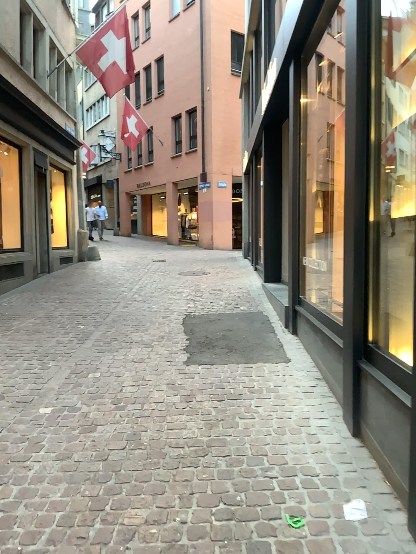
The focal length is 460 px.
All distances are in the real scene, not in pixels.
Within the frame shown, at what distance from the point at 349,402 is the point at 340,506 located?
761mm

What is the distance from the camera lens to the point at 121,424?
2.86 meters

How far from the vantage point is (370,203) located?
256 centimetres

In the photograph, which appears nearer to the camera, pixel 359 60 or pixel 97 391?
pixel 359 60

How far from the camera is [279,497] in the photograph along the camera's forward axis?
2078 mm

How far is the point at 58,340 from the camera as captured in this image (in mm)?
4773

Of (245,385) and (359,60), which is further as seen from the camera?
(245,385)

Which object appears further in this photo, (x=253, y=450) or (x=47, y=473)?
(x=253, y=450)

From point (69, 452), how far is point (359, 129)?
2388 millimetres

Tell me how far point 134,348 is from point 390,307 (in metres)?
2.61

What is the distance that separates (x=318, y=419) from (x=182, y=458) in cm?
91

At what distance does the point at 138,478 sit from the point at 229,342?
238cm

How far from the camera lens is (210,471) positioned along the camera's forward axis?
7.58ft

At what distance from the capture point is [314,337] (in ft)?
12.6

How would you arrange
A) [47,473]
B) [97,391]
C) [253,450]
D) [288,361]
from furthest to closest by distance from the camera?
[288,361], [97,391], [253,450], [47,473]

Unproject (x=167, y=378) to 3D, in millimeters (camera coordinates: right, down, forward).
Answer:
(-316, 847, 3631)

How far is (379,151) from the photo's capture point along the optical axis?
8.40 ft

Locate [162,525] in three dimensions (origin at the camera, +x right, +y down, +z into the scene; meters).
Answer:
(-0.19, 1.06, 1.93)

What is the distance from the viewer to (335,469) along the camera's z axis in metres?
2.29

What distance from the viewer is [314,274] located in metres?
3.91

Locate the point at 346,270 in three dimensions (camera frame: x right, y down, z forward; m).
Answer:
(0.79, 0.00, 2.63)

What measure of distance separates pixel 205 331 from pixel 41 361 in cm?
172

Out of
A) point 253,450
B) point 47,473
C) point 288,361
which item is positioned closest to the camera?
point 47,473
